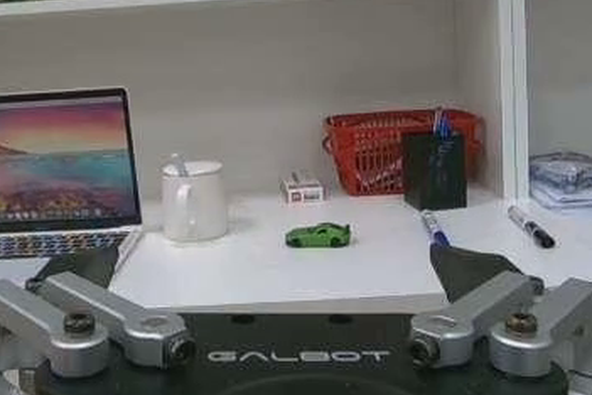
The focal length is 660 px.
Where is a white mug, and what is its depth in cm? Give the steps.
Position in the image: (193, 200)
Edges: (162, 201), (226, 201)
Span in the image = 226 − 162 = 64 px
True span ≈ 8.7 cm
Depth = focal length × true span ÷ span in the image = 660 × 8.7 ÷ 64 = 89.7 cm
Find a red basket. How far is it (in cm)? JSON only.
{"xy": [361, 142], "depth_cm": 105.4}
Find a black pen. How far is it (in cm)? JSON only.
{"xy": [527, 225], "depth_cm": 83.6}
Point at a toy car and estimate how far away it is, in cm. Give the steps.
Position in the image: (328, 235)
Edges: (285, 235), (349, 235)
Span in the image = 349 − 285 = 64 px
True span ≈ 8.1 cm
Depth = focal length × true span ÷ span in the image = 660 × 8.1 ÷ 64 = 83.5 cm
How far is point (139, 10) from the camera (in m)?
1.144
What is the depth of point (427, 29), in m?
1.208
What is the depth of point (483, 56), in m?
1.058
